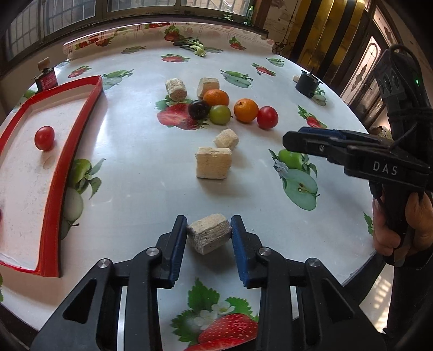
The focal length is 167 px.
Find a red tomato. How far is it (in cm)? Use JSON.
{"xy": [267, 117], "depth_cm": 20.8}
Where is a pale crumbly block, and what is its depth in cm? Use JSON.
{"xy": [209, 233], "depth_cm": 11.0}
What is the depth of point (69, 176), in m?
0.133
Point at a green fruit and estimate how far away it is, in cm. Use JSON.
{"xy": [219, 114], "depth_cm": 19.9}
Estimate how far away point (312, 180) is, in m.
0.191
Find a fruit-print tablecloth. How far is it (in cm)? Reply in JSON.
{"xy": [140, 172], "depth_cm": 15.4}
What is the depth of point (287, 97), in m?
0.321
